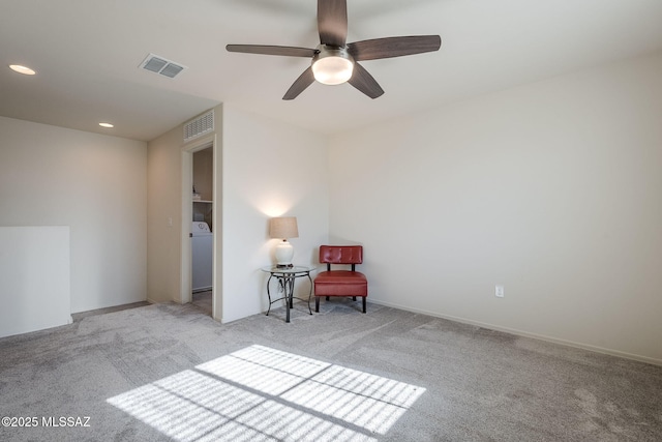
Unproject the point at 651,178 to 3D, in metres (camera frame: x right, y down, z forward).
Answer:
(2.53, -0.33, 2.39)

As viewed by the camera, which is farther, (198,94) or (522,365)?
(198,94)

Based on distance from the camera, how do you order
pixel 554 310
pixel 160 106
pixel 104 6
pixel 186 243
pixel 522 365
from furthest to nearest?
pixel 186 243 → pixel 160 106 → pixel 554 310 → pixel 522 365 → pixel 104 6

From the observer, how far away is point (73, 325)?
325 cm

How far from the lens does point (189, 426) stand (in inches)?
66.3

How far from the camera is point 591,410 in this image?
6.01ft

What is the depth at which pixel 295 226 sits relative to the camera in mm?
3760

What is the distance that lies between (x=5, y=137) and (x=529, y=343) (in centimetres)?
619

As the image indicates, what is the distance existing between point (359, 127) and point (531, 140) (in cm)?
212

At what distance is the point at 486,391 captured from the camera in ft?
6.66

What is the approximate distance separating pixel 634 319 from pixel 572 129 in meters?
1.66

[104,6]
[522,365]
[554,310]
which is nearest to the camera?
[104,6]

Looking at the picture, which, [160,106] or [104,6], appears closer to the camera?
[104,6]

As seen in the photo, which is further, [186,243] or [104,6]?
[186,243]

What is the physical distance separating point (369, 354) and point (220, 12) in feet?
8.97

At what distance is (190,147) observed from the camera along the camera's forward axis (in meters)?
3.88

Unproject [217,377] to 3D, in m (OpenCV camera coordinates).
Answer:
(-0.83, 1.14, 2.21)

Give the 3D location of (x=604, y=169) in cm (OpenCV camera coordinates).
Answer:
(233, -44, 258)

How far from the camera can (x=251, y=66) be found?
2539 millimetres

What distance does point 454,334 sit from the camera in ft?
9.91

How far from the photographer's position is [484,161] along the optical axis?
321 cm

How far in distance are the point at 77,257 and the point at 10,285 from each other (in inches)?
51.3

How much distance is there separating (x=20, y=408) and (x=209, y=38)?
8.70ft
